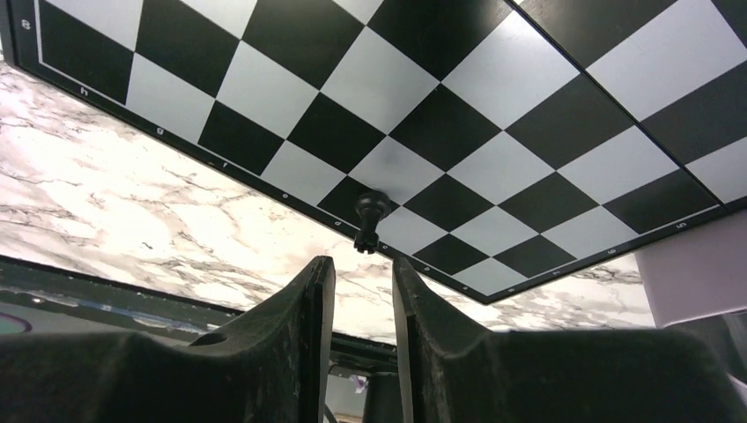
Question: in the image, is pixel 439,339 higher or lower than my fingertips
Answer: Pixel 439,339 is lower in the image.

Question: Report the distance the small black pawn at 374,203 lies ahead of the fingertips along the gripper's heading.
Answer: Something like 1.6 in.

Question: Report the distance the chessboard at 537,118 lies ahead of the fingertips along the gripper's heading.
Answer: Something like 1.3 in.

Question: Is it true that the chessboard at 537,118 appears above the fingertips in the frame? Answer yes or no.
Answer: Yes.

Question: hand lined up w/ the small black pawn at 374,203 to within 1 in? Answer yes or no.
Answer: yes

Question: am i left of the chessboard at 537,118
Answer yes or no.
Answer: yes

